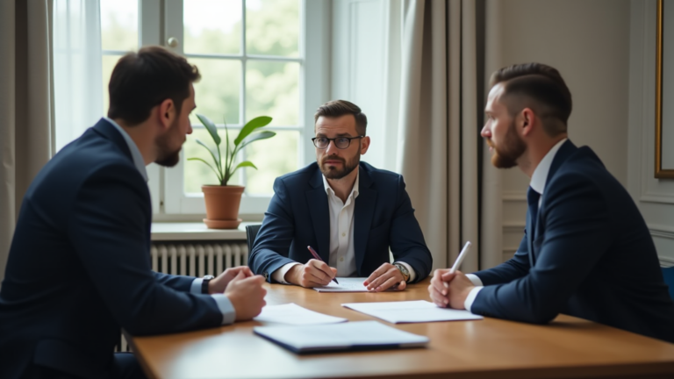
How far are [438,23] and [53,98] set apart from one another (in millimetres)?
1833

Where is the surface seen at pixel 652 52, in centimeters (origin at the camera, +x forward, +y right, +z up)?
(342, 161, 70)

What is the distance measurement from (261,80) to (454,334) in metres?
2.57

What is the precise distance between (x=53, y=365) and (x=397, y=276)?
1094 millimetres

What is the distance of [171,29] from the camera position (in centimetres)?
362

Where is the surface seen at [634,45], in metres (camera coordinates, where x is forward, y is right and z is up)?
(3.61, 1.60, 0.78)

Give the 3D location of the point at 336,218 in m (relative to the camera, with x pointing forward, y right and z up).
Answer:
(2.76, 0.00, -0.12)

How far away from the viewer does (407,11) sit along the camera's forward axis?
10.9ft

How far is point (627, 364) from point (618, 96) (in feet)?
8.84

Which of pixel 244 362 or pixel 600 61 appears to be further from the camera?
pixel 600 61

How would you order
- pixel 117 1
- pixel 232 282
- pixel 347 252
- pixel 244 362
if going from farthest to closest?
1. pixel 117 1
2. pixel 347 252
3. pixel 232 282
4. pixel 244 362

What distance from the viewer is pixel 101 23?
3.43m

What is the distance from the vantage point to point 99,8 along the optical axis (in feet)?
10.4

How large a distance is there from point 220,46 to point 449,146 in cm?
138

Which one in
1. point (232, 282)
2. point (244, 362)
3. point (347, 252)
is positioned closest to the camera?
point (244, 362)

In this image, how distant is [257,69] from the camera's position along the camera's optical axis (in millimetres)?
3789

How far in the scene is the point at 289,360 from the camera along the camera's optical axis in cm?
126

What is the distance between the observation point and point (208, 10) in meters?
3.67

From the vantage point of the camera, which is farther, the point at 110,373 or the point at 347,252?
the point at 347,252

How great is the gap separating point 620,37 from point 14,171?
123 inches

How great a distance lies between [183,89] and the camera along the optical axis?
68.8 inches

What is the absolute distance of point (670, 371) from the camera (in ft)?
4.36

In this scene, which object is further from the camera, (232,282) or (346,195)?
(346,195)
